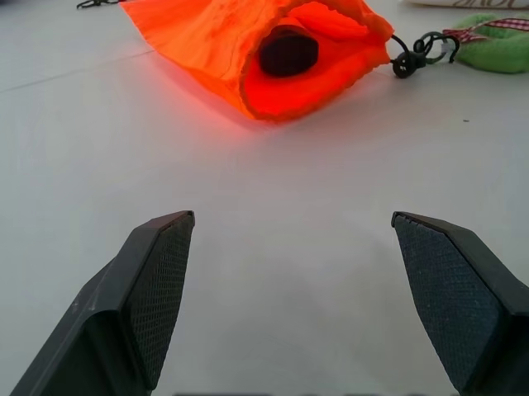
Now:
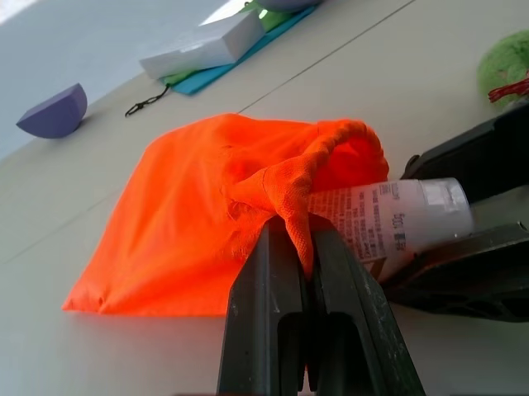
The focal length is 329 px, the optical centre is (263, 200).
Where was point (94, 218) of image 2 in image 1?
[71, 80]
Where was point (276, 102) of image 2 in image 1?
hidden
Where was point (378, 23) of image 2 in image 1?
out of view
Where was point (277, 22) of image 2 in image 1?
out of view
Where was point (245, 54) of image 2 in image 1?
out of view
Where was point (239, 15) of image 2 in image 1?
out of view
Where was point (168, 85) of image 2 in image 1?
out of view
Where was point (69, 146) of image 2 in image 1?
out of view
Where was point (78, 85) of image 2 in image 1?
out of view
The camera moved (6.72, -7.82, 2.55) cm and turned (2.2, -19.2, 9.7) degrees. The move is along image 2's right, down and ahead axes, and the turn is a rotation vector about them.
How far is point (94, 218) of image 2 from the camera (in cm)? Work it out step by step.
Match in image 1: (71, 80)
Lens distortion: small
With the camera's turn undone = (71, 80) rotated by (-2.2, 19.2, -9.7) degrees = (186, 129)
Parallax in x = 186 - 94 = 92 px
Pixels from centre = 186 - 263 = -77 px
Depth = (focal length * move right - pixels from centre * move ahead) / parallax = (329 * 6.72 - (-77) * 2.55) / 92 = (2210.88 - (-196.35)) / 92 = 2407.23 / 92 = 26.2 cm
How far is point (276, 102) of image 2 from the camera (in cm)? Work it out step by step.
Match in image 1: hidden, so can't triangulate
Depth: about 27.2 cm
